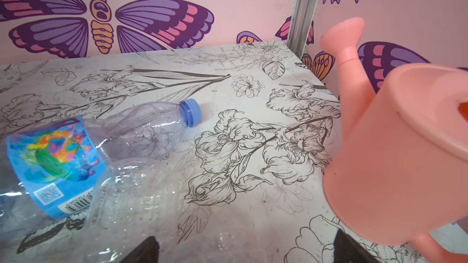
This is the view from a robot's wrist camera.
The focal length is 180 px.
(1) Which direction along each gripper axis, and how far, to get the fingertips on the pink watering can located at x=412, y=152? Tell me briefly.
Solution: It needs 9.7 cm right, 3.5 cm up and 3.2 cm forward.
